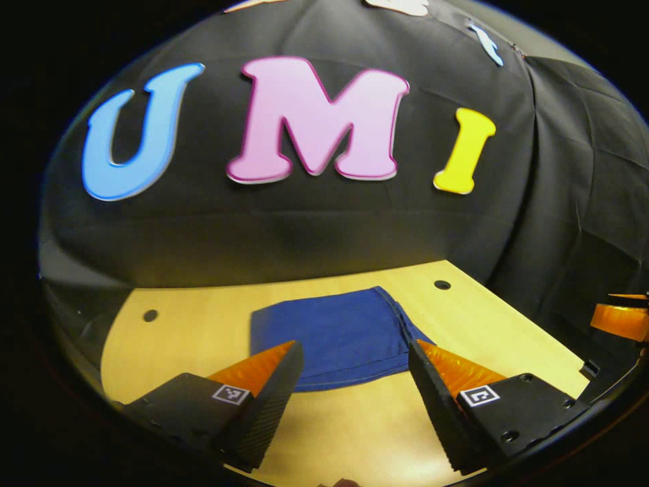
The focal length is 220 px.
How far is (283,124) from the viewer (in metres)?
0.33

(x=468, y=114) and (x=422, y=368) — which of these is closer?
(x=422, y=368)

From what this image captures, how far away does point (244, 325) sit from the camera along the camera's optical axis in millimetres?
420

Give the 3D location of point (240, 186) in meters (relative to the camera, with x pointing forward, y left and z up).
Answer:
(0.373, 0.161, 0.120)

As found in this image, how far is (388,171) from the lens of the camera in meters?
0.43

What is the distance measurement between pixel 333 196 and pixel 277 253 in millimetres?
194

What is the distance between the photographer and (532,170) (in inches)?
17.91

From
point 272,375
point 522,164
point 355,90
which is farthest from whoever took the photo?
point 522,164

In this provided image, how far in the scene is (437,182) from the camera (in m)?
0.48

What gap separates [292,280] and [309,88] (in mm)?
504

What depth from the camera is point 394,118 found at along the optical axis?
1.191ft

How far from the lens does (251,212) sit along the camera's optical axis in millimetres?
412

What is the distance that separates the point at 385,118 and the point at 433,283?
526mm

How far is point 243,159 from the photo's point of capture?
348mm

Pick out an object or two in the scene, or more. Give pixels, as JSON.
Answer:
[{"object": "blue jeans", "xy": [336, 334]}, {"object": "wooden table", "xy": [346, 427]}]

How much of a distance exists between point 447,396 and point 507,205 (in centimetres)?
80.5

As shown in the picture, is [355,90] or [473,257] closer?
[355,90]

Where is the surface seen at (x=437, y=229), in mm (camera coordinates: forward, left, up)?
(575, -330, 48)
